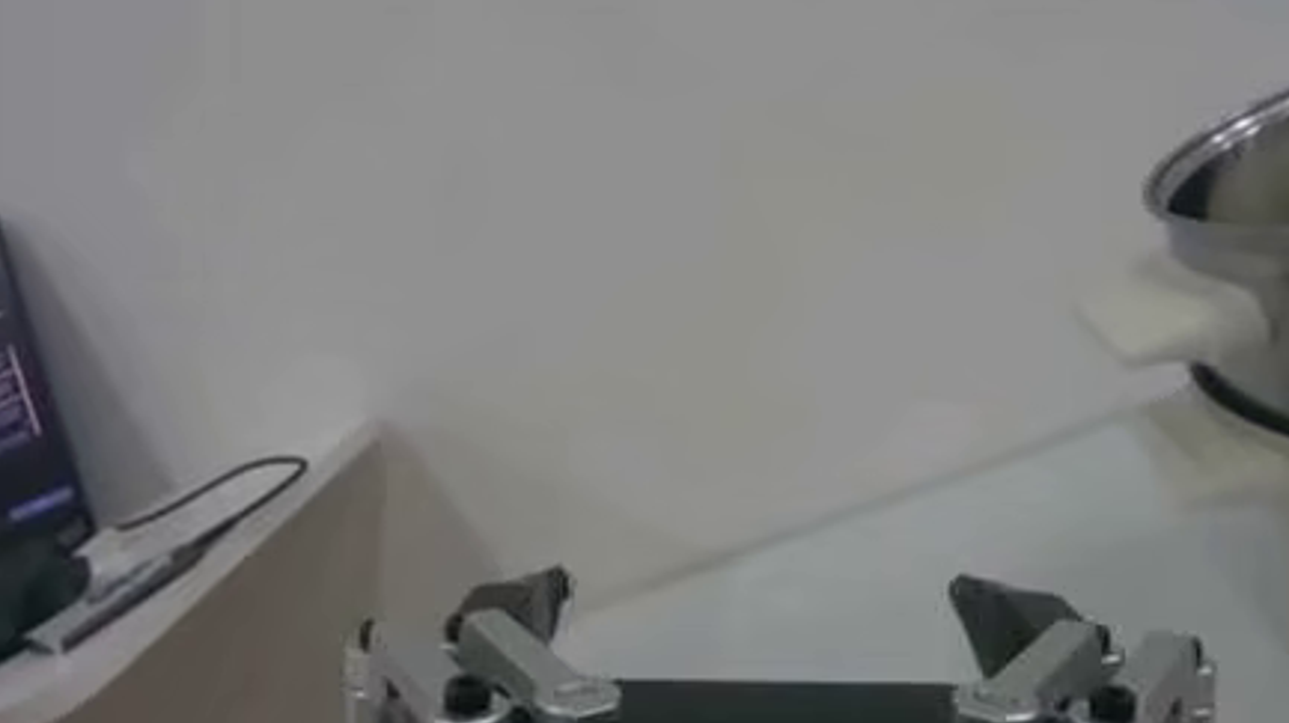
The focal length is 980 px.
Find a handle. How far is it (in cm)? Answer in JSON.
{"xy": [1174, 316], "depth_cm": 33.0}
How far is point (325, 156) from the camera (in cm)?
67.8
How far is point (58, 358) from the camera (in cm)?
72.7
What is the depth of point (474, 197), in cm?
68.0
